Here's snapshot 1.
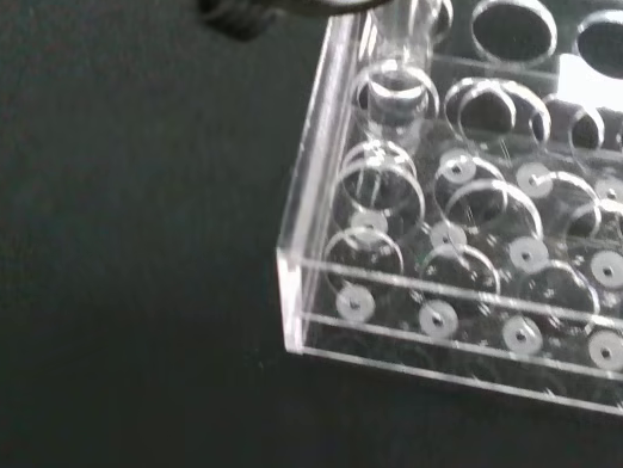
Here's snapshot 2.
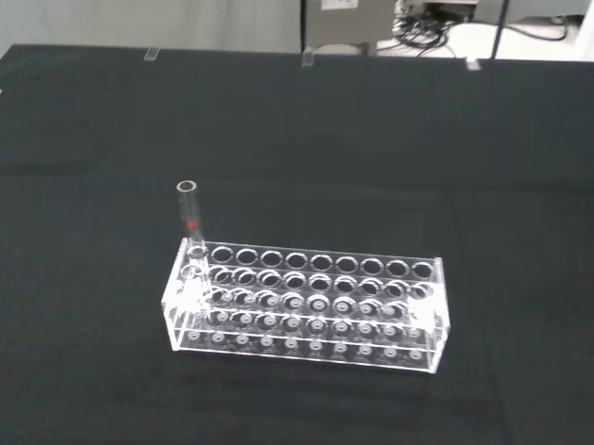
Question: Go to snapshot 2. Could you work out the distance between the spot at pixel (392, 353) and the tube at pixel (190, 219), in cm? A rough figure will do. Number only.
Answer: 23

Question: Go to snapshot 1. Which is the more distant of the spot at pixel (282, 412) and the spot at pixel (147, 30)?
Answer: spot at pixel (147, 30)

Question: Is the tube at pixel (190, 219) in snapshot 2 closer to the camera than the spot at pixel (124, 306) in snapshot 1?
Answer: No

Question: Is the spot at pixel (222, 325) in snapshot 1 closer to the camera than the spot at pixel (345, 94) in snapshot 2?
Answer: Yes

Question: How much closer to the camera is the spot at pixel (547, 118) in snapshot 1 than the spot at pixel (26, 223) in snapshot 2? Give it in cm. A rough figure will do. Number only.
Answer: 44

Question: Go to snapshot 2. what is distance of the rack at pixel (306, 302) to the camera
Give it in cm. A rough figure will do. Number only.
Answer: 55

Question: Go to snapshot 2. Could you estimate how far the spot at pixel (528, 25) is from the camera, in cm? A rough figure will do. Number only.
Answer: 265

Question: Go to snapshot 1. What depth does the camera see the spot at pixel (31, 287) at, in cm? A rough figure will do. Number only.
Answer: 22

